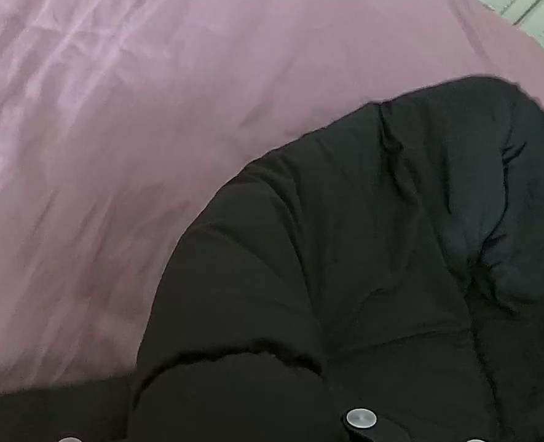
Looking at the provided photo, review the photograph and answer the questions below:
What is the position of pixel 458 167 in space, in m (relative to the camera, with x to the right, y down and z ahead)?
(0.123, -0.037, 0.227)

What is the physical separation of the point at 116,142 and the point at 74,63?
7.4 centimetres

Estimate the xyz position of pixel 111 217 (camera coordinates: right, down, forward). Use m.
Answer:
(-0.079, -0.002, 0.175)

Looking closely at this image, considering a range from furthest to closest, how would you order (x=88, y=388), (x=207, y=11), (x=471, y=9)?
(x=471, y=9) > (x=207, y=11) > (x=88, y=388)

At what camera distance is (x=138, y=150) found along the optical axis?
196 mm

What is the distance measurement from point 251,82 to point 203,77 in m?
0.034

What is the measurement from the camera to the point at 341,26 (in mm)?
343

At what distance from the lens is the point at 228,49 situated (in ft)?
0.857

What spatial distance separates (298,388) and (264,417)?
0.012m

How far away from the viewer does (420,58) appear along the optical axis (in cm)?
38.1

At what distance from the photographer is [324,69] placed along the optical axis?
29.3 cm

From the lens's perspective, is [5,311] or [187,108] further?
[187,108]

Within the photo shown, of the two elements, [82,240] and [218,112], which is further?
[218,112]

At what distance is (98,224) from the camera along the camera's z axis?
0.171m

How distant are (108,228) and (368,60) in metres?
0.279

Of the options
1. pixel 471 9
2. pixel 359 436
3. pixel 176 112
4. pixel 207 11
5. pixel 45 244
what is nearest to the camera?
pixel 359 436

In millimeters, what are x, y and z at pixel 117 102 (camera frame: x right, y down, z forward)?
(-91, -72, 205)

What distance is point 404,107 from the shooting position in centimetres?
23.3

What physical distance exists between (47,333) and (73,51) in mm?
181

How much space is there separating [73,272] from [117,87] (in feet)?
0.390

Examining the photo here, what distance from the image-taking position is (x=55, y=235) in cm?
16.0

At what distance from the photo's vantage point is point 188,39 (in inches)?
9.92

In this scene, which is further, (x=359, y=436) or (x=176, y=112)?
(x=176, y=112)
